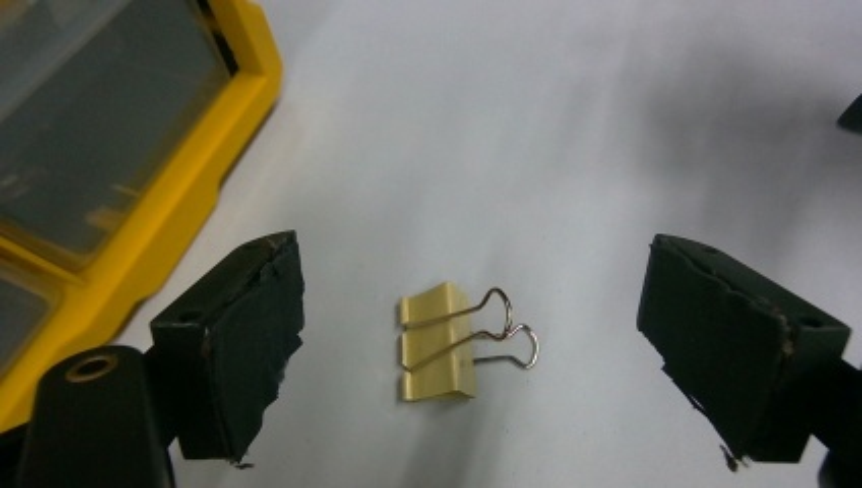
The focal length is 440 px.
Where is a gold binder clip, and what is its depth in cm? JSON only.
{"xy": [438, 360], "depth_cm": 16.3}
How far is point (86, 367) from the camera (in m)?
0.063
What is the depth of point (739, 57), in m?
0.253
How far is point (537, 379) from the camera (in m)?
0.175
